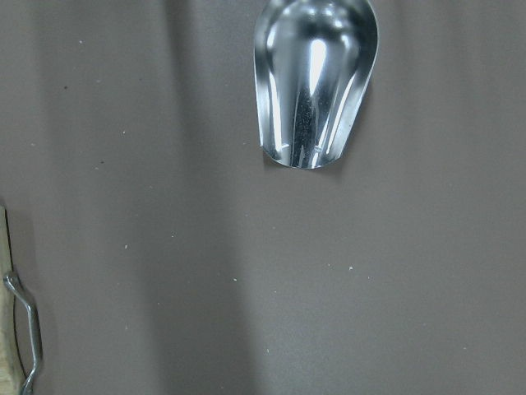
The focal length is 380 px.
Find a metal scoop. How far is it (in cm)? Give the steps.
Position in the image: (316, 45)
Edges: (256, 84), (366, 84)
Apparent span = 366 − 256 = 110 px
True span ≈ 8.8 cm
Depth = focal length × true span / apparent span = 380 × 8.8 / 110 = 30.4 cm
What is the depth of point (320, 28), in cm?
30.2
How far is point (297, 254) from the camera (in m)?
0.33
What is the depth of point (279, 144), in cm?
31.7
